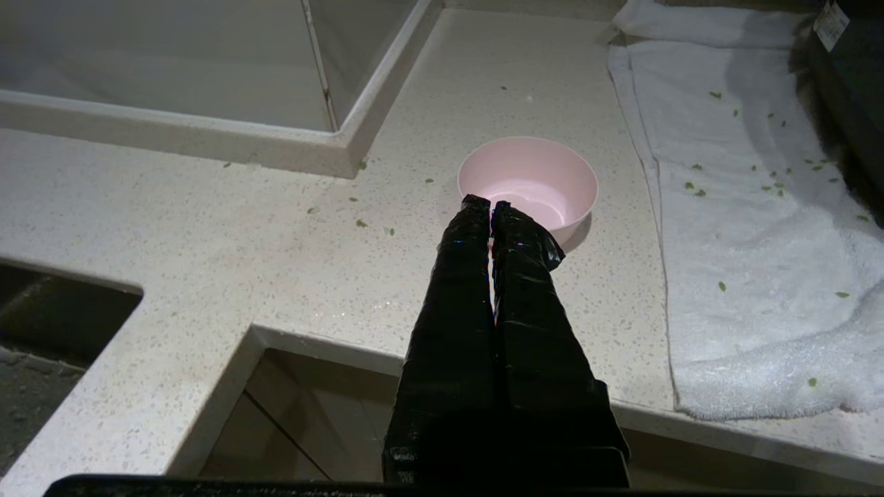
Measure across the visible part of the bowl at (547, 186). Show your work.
Physical size: about 12.6 cm
Opposite edges: (474, 150), (591, 208)
Size in pixels = sqrt((591 - 474)^2 + (208 - 150)^2) = 131 px
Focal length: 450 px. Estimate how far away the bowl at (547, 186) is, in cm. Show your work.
Depth = focal length * physical size / size in pixels = 450 * 12.6 / 131 = 43.3 cm
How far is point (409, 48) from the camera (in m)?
0.550
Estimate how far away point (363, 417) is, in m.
0.498
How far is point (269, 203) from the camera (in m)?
0.425
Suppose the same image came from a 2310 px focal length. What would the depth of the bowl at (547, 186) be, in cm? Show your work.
Depth = focal length * physical size / size in pixels = 2310 * 12.6 / 131 = 222.2 cm
